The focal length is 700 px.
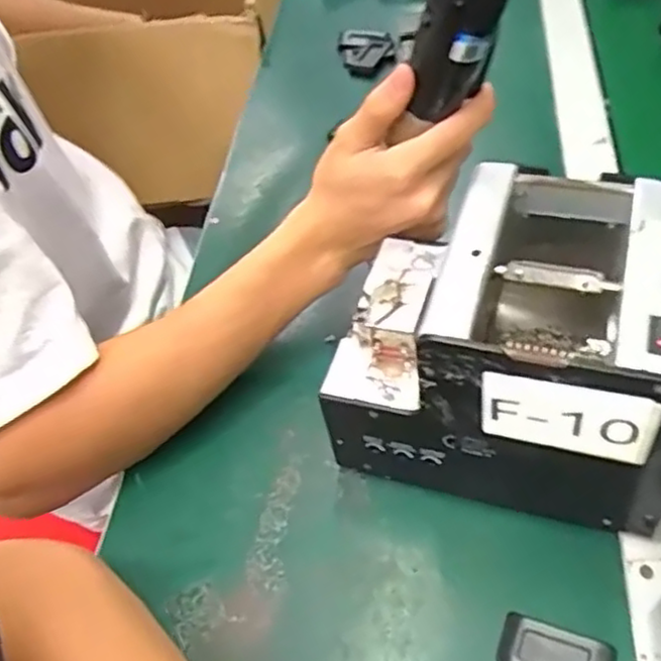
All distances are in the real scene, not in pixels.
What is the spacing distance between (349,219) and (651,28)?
47.0 cm

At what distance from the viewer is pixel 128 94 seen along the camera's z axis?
75.6 centimetres

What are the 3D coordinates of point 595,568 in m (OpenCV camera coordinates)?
(0.142, 0.127, 0.370)

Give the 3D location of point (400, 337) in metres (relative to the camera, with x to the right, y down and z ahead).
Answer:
(0.037, 0.004, 0.367)

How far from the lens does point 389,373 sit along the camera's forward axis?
0.373 metres

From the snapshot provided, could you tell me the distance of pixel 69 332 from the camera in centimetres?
40.5

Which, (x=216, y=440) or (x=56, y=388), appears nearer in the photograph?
(x=56, y=388)

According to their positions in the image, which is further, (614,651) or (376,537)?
(376,537)

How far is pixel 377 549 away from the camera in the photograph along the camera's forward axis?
398mm

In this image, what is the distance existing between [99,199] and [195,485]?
333 mm

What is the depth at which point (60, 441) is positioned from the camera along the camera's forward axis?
409mm

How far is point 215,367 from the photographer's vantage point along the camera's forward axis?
1.438 feet

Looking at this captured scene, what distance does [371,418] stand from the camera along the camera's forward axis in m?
0.370

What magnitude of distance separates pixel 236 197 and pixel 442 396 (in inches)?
12.90

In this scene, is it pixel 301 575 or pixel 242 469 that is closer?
pixel 301 575

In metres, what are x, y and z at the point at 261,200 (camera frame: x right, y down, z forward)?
(-0.057, -0.108, 0.586)

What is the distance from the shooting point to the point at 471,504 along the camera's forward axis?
0.401 metres

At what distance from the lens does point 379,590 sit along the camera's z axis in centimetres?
38.2

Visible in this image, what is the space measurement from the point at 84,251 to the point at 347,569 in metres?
0.326

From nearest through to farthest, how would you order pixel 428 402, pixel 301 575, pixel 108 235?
pixel 428 402, pixel 301 575, pixel 108 235

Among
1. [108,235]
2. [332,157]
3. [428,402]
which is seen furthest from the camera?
[108,235]

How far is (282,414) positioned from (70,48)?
494 mm

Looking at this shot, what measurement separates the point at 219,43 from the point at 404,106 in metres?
0.415
